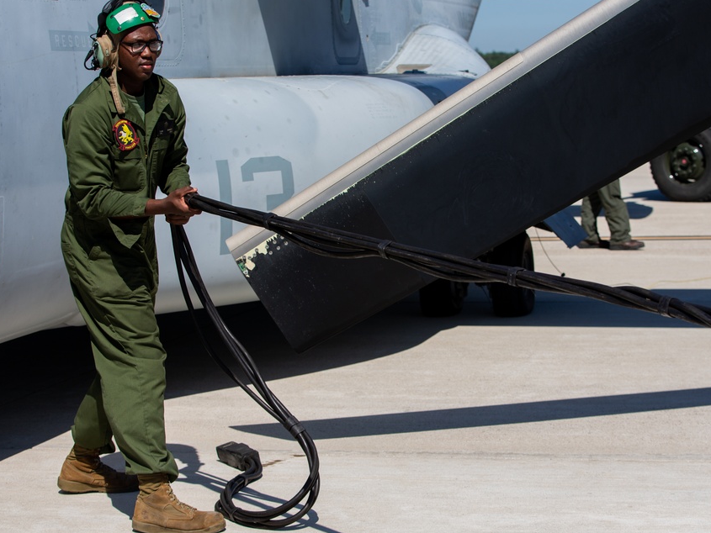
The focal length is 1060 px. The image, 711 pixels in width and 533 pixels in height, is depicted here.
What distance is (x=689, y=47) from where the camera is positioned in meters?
4.82

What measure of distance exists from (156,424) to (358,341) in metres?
3.50

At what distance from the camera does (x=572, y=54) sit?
4918mm

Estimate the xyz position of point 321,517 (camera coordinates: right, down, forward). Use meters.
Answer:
(-0.13, 1.01, 4.24)

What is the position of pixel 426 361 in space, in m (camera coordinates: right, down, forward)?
(0.45, 0.61, 6.79)

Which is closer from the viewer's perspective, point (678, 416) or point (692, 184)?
point (678, 416)

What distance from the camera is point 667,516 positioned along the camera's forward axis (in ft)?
13.6

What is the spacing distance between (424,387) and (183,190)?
2631mm

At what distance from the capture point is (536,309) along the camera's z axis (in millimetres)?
8433

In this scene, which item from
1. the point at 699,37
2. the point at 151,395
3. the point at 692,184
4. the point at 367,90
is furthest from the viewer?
the point at 692,184

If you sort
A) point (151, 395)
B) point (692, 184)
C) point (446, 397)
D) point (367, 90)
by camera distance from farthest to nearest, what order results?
1. point (692, 184)
2. point (367, 90)
3. point (446, 397)
4. point (151, 395)

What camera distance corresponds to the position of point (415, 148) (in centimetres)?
513

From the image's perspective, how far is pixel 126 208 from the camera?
3913 millimetres

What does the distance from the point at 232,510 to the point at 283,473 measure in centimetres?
59

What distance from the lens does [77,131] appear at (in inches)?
156

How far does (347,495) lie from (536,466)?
36.2 inches

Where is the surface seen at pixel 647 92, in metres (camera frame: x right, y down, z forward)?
(1.36, -0.81, 4.89)

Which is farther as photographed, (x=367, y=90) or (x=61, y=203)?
(x=367, y=90)

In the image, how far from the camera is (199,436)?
17.5 feet

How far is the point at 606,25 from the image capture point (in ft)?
16.0

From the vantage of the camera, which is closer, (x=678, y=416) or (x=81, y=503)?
(x=81, y=503)

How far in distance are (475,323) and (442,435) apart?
272cm

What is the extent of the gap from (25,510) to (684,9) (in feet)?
11.9
